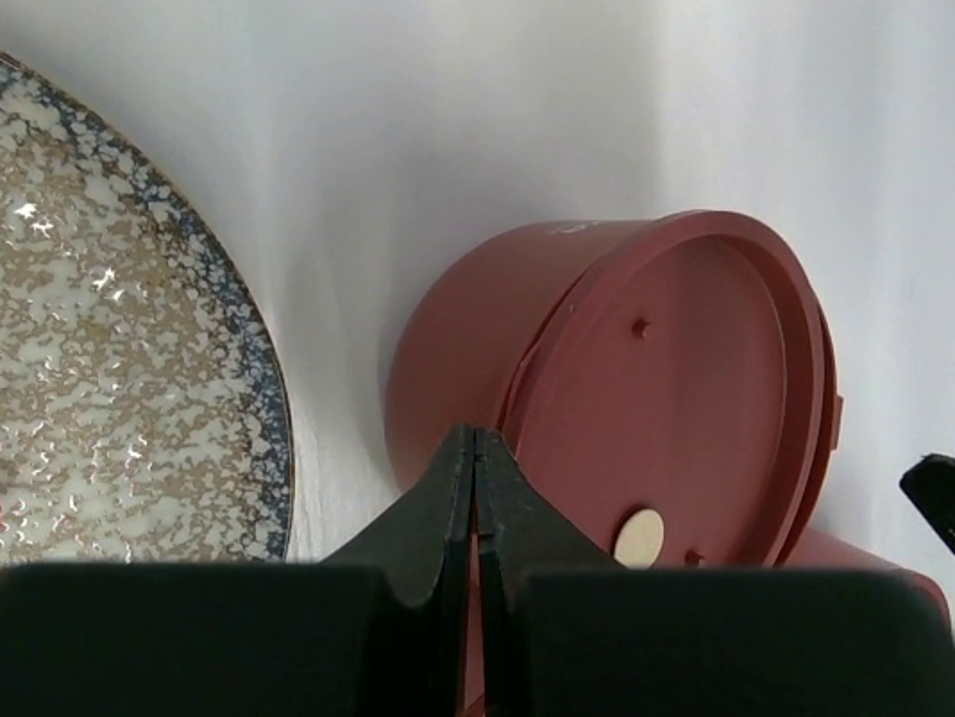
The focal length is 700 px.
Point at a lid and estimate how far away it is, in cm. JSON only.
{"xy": [666, 394], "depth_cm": 19.3}
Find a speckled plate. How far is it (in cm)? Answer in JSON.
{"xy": [97, 376], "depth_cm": 20.6}
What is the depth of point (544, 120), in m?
0.28
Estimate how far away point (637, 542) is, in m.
0.20
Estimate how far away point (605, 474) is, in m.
0.19
